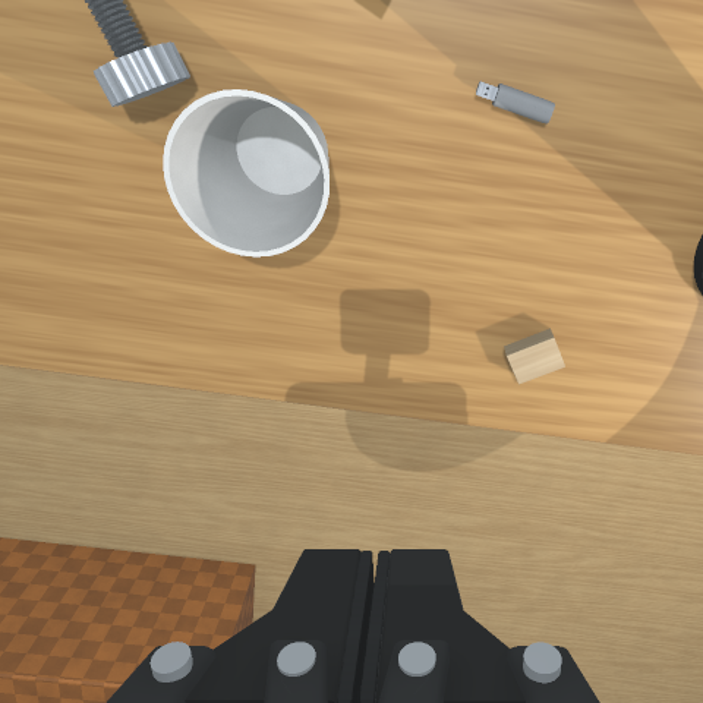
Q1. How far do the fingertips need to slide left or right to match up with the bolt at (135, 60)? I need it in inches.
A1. 6.2 left

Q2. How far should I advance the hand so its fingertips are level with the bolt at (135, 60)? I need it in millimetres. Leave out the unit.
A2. 310

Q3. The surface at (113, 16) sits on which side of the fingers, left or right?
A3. left

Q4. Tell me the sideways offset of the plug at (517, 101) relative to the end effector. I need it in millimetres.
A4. 57 right

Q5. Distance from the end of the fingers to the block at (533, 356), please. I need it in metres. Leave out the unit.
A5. 0.377

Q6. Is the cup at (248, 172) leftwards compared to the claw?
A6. Yep

